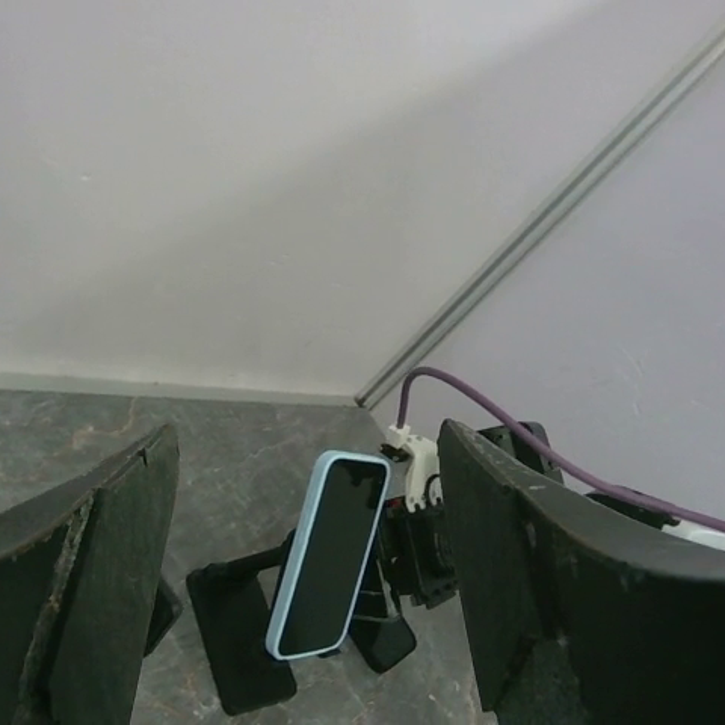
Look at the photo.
would 0.008 m of forward travel leave the gripper short of the dark phone stand at <254, 680> Yes.
lateral offset of the dark phone stand at <254, 680> from the gripper fingers, in m? Left: 0.045 m.
